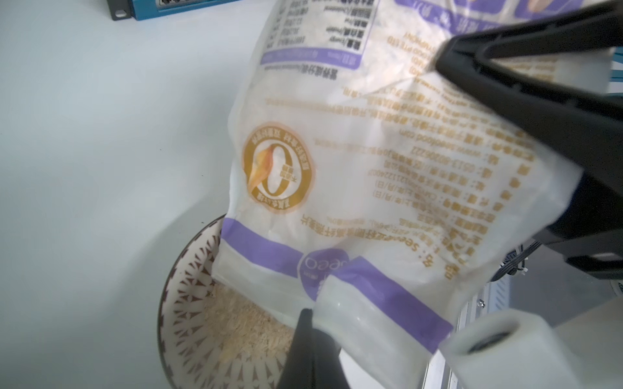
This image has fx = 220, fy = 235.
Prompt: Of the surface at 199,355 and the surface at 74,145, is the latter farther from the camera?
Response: yep

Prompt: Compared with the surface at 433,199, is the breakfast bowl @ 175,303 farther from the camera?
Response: yep

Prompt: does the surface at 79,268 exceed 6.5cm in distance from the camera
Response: yep

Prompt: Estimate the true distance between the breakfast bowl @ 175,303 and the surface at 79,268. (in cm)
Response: Somewhere around 8.6cm.

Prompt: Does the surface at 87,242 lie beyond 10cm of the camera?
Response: yep

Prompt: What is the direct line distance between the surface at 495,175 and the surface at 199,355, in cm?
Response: It comes to 16.5cm.

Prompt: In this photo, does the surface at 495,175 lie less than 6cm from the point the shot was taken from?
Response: nope

